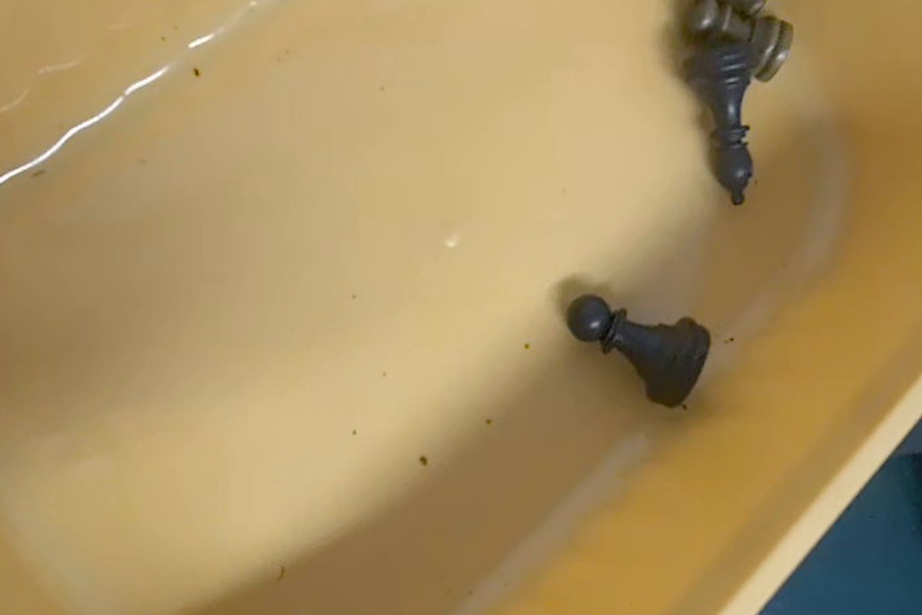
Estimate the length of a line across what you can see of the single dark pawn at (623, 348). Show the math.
Physical size ≈ 3.3 cm
Edge pixels: (573, 335), (703, 369)
Apparent size = √((703 − 573)² + (369 − 335)²) = 134 px
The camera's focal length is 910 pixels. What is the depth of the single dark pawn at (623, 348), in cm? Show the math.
Depth = focal length × physical size / apparent size = 910 × 3.3 / 134 = 22.4 cm
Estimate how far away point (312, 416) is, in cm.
20.0
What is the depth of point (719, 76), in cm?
22.9
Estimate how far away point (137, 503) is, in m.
0.187
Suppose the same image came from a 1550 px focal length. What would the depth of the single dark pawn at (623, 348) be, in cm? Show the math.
Depth = focal length × physical size / apparent size = 1550 × 3.3 / 134 = 38.2 cm
